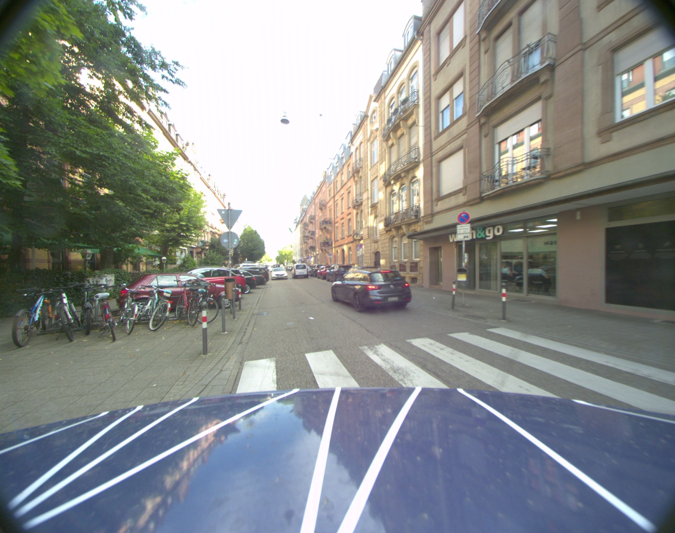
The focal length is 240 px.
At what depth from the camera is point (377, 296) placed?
6823 mm

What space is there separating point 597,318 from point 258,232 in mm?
68993

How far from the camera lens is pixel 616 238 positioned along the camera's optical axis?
6.21 metres

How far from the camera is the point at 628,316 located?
6045 millimetres

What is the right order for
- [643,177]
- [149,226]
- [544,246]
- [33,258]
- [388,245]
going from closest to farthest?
[643,177] → [149,226] → [33,258] → [544,246] → [388,245]

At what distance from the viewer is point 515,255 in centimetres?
1240

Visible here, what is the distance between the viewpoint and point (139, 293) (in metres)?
7.30

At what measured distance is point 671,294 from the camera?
537 centimetres

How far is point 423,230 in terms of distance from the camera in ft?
47.7

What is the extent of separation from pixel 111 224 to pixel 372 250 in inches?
715

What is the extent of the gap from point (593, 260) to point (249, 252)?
71498 mm

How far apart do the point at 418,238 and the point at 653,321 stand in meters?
8.68

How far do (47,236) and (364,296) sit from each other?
9331 millimetres

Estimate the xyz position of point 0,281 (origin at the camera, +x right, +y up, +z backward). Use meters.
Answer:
(-9.65, -0.36, -6.76)

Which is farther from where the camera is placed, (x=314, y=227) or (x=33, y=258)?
(x=314, y=227)

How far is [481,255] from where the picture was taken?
12.4 m

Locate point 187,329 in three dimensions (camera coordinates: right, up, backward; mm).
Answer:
(-4006, -1592, -6268)

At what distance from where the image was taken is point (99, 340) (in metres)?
5.29

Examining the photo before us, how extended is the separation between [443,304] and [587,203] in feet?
16.4

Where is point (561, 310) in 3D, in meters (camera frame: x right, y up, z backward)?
(6.95, -1.30, -7.39)

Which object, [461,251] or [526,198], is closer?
[526,198]

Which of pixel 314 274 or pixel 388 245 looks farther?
pixel 314 274

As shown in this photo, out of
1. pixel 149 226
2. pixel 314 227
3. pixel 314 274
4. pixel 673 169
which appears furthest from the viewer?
pixel 314 227
